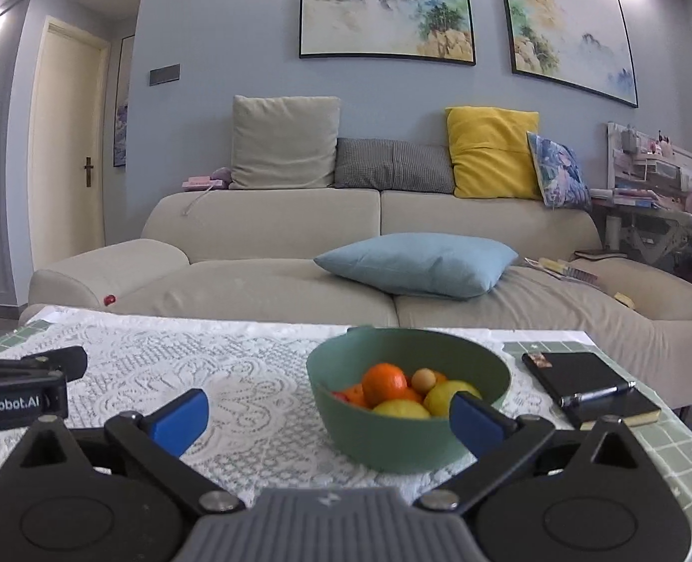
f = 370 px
Q: From this vantage point, how far off is pixel (346, 140) in feet?
A: 5.0 ft.
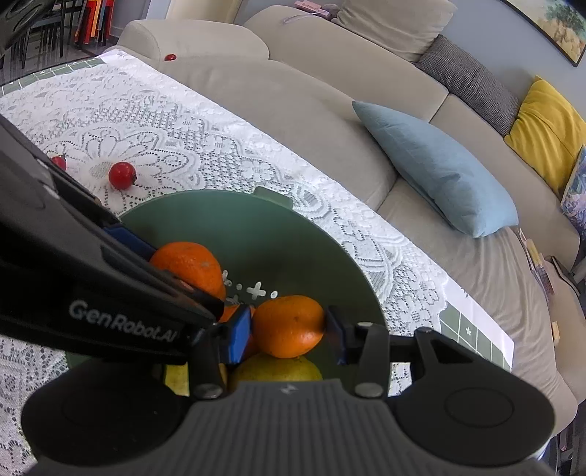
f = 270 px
Q: From this vantage point, how far off is pixel (180, 458) in feet?
A: 0.1 ft.
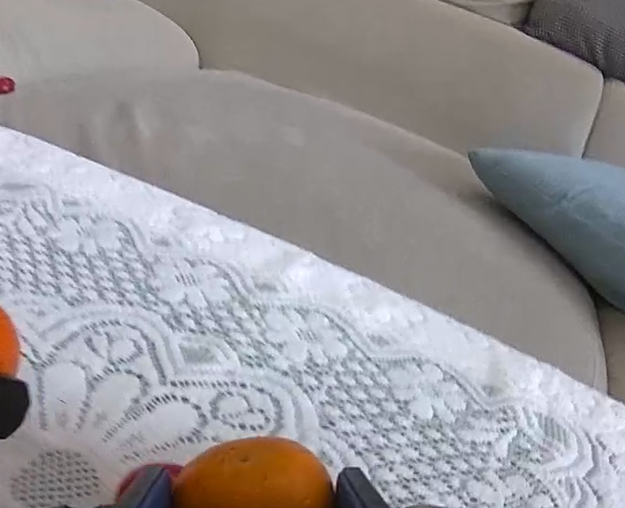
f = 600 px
Q: From this vantage point, how far off is pixel (575, 198) in feet?
A: 2.0 ft.
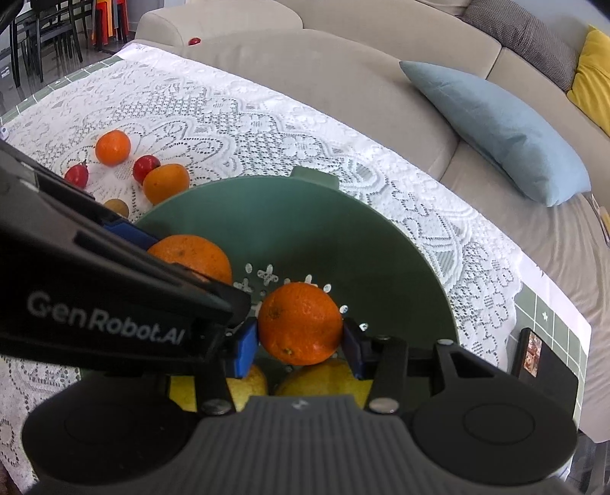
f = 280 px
Q: From this vantage point, how far off is pixel (353, 23) in feet?
A: 2.7 ft.
